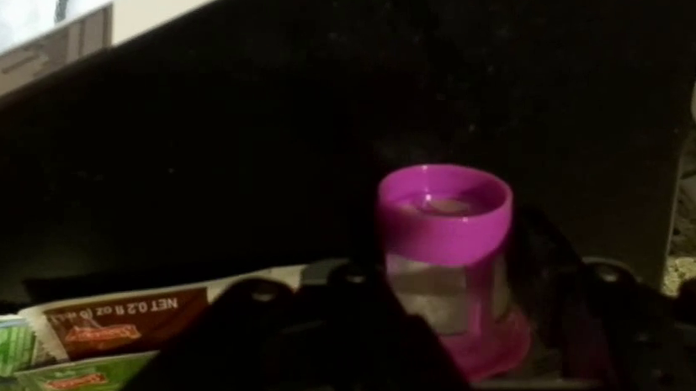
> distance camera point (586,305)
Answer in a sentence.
The estimated depth of point (586,305) from the camera is 0.121 m.
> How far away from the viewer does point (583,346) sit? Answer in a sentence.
Measured from the camera, point (583,346) is 0.121 m away.
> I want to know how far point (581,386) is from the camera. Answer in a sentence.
The camera sees point (581,386) at a depth of 0.099 m.
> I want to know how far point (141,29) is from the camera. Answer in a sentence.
From the viewpoint of this photo, point (141,29) is 0.135 m away.
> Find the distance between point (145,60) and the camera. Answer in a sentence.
Point (145,60) sits 0.136 m from the camera.
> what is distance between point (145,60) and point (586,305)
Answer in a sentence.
The segment joining point (145,60) and point (586,305) has a length of 0.106 m.
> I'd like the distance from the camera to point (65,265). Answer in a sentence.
The estimated depth of point (65,265) from the camera is 0.180 m.
